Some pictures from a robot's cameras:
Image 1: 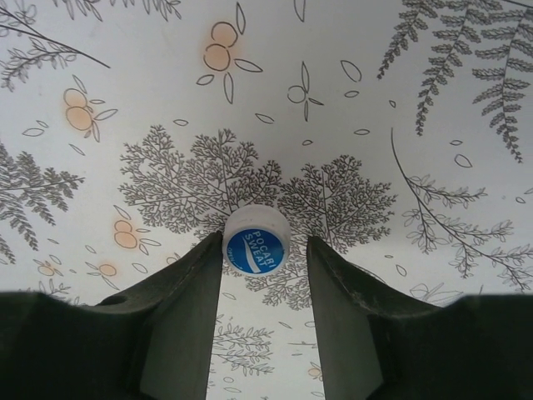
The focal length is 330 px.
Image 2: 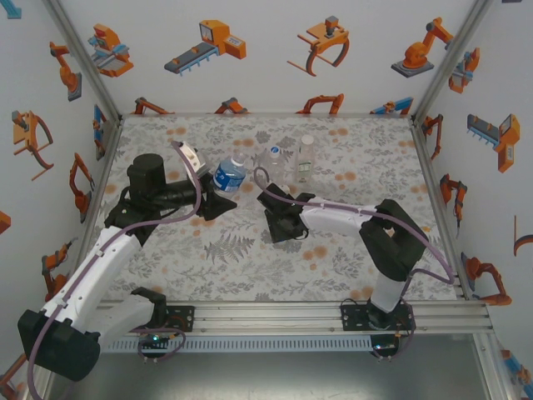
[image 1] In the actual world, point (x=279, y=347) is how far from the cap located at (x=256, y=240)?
9.0 cm.
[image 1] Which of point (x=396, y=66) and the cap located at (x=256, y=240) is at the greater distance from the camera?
The cap located at (x=256, y=240).
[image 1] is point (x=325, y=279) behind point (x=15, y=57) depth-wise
No.
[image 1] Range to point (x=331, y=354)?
9.0 cm.
